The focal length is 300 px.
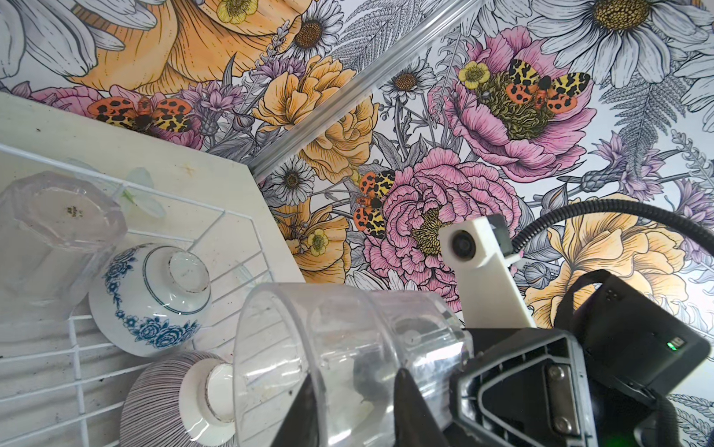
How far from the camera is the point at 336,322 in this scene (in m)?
0.103

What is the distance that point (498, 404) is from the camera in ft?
0.521

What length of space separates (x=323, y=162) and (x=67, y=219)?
58.1 cm

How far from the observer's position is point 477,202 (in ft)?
2.164

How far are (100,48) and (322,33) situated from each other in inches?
12.94

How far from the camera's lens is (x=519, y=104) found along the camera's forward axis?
63.5 centimetres

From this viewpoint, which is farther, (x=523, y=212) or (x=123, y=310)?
(x=523, y=212)

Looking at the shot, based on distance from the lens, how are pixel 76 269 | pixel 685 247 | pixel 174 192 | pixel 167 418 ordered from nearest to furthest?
pixel 76 269
pixel 167 418
pixel 174 192
pixel 685 247

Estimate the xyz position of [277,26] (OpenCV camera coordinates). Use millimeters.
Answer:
(-126, -292, 470)

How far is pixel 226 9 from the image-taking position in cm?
40.3

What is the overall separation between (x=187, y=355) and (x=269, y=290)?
23.7 cm

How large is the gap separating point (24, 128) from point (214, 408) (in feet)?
1.150

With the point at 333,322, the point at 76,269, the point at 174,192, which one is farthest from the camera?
the point at 174,192

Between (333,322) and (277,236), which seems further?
(277,236)

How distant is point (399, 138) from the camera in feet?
2.317

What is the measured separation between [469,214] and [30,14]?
2.333ft

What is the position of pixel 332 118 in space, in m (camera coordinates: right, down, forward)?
(-0.063, -0.246, 0.740)

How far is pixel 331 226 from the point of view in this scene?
755mm

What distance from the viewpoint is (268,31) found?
47.0 cm

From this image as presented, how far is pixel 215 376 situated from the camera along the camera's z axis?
27.3cm

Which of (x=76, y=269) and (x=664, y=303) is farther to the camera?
(x=664, y=303)

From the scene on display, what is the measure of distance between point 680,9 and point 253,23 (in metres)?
0.788

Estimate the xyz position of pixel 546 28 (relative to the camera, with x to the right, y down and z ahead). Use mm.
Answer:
(401, -384, 620)
